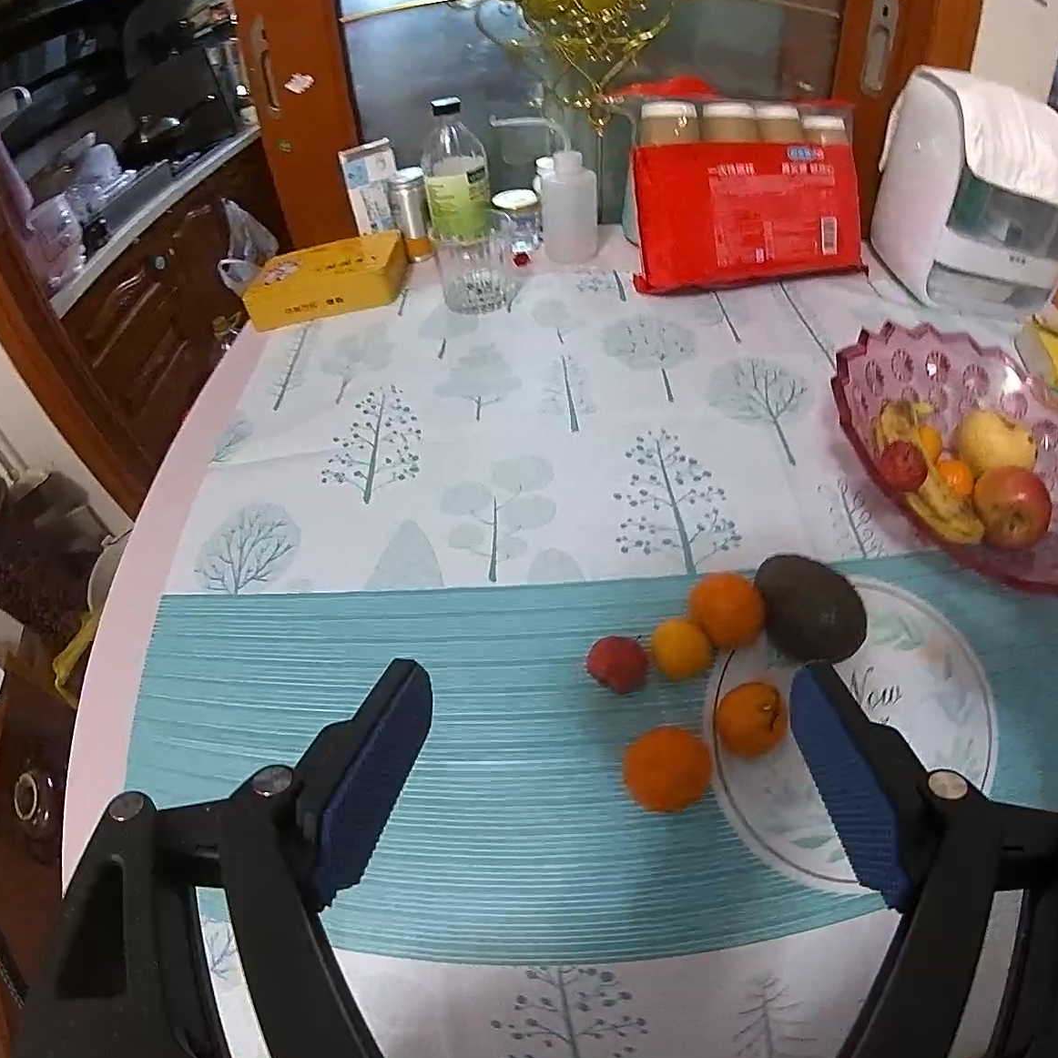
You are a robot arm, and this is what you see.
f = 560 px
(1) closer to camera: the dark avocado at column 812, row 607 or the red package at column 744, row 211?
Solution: The dark avocado, I think.
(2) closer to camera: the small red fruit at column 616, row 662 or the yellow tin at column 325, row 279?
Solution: The small red fruit, I think.
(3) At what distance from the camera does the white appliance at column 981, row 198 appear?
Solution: 43.1 cm, roughly.
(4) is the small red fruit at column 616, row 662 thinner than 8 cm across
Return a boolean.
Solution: true
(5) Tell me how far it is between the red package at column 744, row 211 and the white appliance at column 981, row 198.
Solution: It comes to 28.0 cm.
